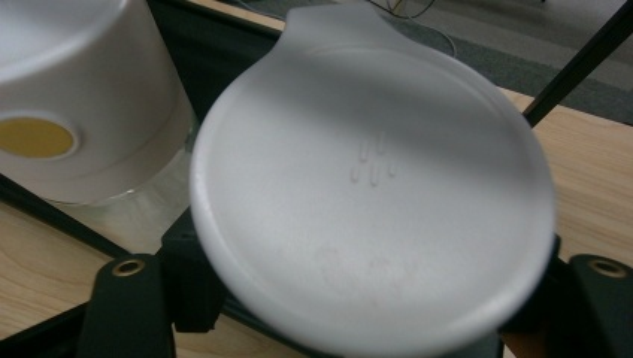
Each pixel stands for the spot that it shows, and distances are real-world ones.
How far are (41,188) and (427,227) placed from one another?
4.11 inches

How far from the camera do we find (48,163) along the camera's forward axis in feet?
0.267

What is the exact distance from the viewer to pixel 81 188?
0.094 m

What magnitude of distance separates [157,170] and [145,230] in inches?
1.59

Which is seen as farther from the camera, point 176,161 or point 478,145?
point 176,161

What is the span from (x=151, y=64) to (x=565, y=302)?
0.114 m

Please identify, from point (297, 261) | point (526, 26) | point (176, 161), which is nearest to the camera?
point (297, 261)

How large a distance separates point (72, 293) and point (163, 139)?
12.9 cm

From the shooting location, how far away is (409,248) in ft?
0.210

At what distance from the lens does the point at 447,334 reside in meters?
0.057

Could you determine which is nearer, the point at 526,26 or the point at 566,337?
the point at 566,337

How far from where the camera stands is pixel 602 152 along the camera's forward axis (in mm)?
242

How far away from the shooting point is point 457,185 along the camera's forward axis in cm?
7.1

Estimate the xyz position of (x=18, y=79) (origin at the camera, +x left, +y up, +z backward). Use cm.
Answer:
(5.9, 2.0, -6.4)

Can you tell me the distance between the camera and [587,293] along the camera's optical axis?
0.198 feet

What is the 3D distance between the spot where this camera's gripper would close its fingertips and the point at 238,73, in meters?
0.171

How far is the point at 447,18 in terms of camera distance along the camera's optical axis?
143.3cm

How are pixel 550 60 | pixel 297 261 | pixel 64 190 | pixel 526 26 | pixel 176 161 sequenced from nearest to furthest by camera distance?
pixel 297 261 → pixel 64 190 → pixel 176 161 → pixel 550 60 → pixel 526 26

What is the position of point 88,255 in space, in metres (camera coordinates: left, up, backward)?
(0.128, -0.044, -0.182)

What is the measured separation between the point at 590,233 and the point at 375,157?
0.215 meters

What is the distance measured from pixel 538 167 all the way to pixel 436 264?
1.38 inches

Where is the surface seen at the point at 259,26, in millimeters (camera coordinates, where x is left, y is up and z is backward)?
(47, 126, -267)

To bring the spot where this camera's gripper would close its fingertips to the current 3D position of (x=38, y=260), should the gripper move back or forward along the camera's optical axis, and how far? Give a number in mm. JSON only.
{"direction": "forward", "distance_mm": 66}

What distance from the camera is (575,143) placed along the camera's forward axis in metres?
0.245

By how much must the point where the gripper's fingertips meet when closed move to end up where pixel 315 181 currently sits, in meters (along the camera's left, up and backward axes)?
(0.009, 0.006, 0.042)

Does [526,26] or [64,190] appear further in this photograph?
[526,26]

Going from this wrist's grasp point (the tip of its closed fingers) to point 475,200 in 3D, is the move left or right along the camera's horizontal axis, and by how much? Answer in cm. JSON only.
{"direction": "right", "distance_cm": 2.5}
